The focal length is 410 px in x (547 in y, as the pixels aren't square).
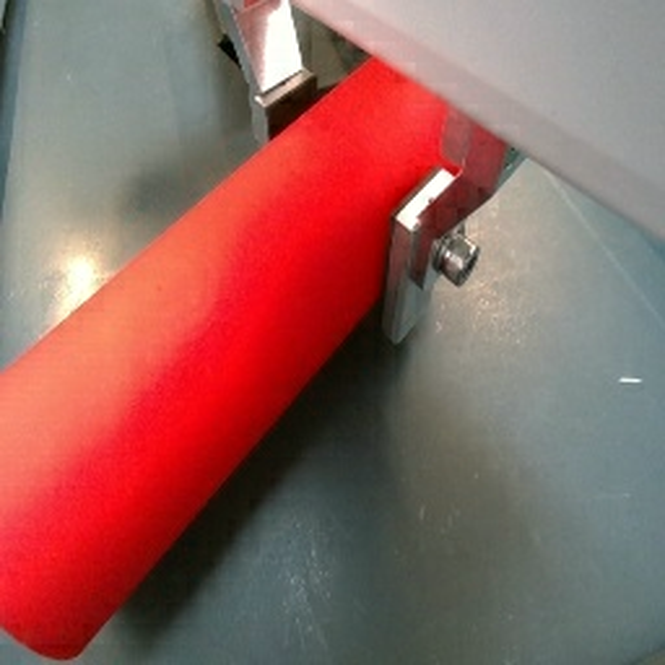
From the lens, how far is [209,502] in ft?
0.417

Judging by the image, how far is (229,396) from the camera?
0.357 ft

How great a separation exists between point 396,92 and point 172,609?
0.466 ft

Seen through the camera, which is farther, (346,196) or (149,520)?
(346,196)

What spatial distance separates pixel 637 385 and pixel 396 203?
0.095 m

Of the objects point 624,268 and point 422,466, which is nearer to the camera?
point 422,466

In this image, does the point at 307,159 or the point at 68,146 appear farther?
the point at 68,146

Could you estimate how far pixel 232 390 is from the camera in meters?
0.109

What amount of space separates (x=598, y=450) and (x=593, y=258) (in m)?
0.064

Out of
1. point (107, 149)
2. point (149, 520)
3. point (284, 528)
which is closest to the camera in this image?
point (149, 520)

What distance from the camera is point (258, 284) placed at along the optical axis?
4.38 inches

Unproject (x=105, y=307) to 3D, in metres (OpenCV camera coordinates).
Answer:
(-0.058, -0.005, 0.106)

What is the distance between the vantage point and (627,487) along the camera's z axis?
12.3 cm

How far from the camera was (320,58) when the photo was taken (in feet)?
0.722

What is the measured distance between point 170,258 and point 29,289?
0.327 feet

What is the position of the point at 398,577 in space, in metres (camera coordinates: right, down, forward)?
(0.021, 0.053, 0.115)

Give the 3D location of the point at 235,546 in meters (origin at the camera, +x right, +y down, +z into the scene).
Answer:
(-0.027, 0.048, 0.121)

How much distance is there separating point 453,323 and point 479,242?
0.112 ft

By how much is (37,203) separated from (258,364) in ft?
0.497

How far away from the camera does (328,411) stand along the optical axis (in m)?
0.139

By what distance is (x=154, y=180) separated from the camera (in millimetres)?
194

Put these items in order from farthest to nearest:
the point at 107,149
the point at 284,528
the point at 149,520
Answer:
the point at 107,149 → the point at 284,528 → the point at 149,520

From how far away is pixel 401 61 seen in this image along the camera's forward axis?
7.2cm
